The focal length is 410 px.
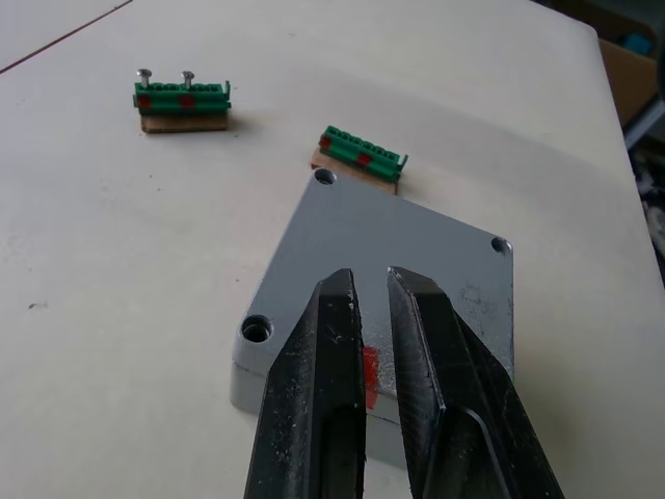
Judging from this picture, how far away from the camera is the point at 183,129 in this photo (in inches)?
8.60

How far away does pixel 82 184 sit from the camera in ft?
0.60

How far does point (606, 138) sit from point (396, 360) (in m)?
0.35

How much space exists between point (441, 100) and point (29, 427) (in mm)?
301

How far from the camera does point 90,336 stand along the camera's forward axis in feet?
0.48

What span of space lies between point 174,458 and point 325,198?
3.91 inches

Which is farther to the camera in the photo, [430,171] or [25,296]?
[430,171]

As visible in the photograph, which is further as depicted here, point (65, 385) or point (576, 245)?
point (576, 245)

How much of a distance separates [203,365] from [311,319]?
0.09 metres

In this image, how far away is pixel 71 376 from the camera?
0.449 ft

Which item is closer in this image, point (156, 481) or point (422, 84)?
point (156, 481)

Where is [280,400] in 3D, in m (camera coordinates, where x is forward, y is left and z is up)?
(0.063, 0.008, -0.024)

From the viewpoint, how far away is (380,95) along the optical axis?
0.943 feet

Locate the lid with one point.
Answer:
[388, 262]

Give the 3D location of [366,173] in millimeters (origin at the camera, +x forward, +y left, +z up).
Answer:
(229, -19, 42)

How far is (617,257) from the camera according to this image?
0.25 m

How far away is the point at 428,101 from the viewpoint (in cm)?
29.9

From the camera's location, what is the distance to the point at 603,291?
0.23 metres
